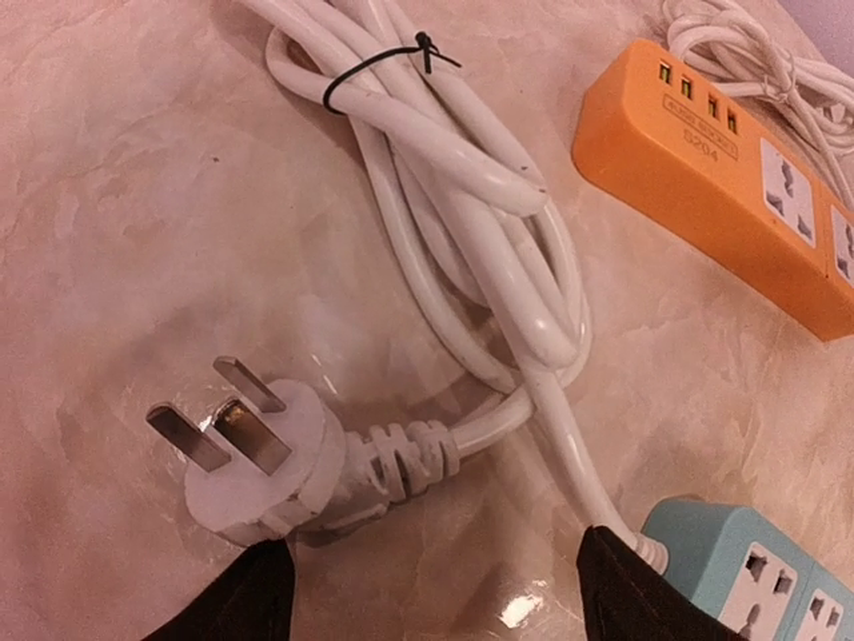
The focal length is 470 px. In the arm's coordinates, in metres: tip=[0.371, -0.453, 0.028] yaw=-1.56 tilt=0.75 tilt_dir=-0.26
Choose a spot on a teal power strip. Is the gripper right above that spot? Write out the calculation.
Teal power strip: pixel (747, 576)
Going straight down, the gripper lands at: (419, 542)
Offset right in the picture ≈ 0.083 m
Offset up in the picture ≈ -0.020 m
Picture right, in the arm's axes = (cos(yaw), sin(yaw)) = (cos(-1.56), sin(-1.56)) = (0.011, -1.000)
Picture up, in the arm's axes = (-sin(yaw), cos(yaw)) = (1.000, 0.011)
Move = offset right · picture right + offset up · picture up = 0.083 · (0.011, -1.000) + (-0.020) · (1.000, 0.011) = (-0.019, -0.083) m
New position = tip + move = (0.371, -0.453) + (-0.019, -0.083) = (0.352, -0.536) m
Distance to move = √((-0.019)² + (-0.083)²) = 0.085 m
Lined up (within 0.02 m)? 0.085 ≥ 0.02, so no
